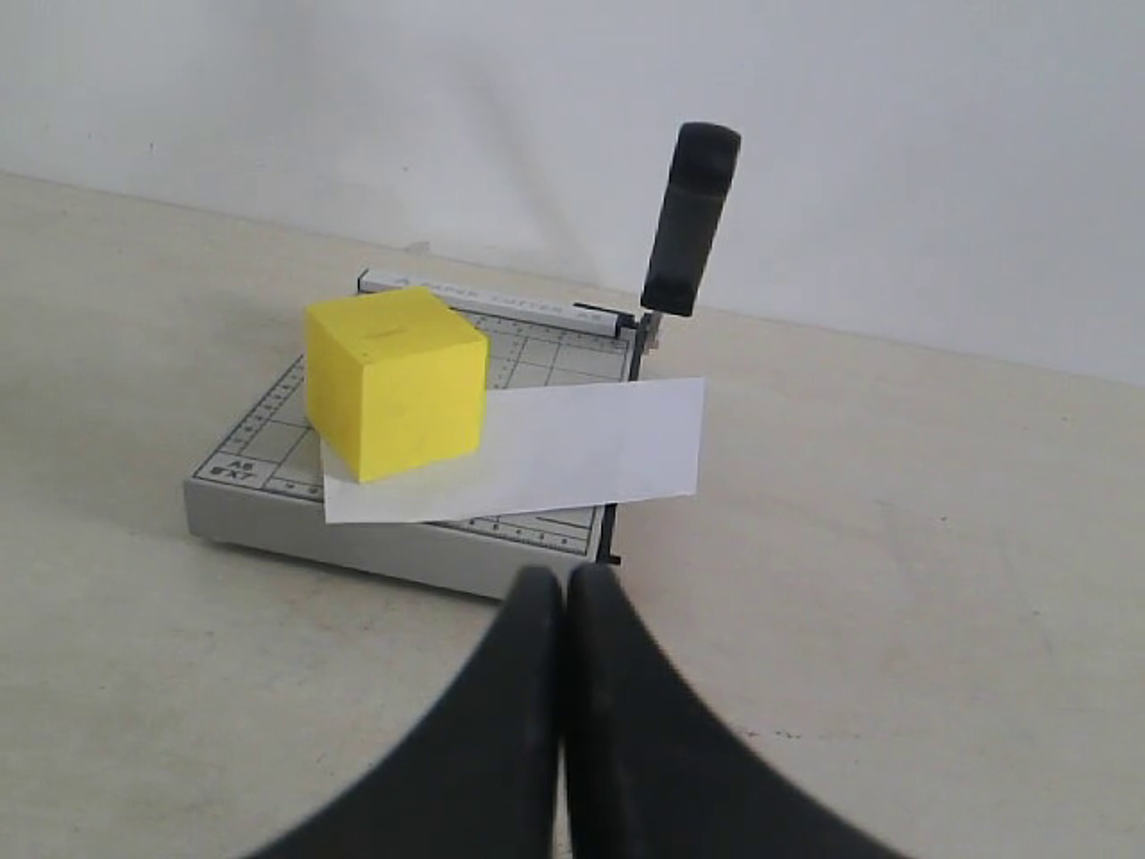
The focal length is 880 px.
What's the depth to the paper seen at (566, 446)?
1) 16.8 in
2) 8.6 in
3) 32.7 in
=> 1
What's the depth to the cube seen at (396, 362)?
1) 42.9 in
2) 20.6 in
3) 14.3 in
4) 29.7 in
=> 3
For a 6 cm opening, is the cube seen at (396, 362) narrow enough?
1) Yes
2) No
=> 2
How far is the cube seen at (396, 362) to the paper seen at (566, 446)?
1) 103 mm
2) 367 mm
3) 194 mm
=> 1
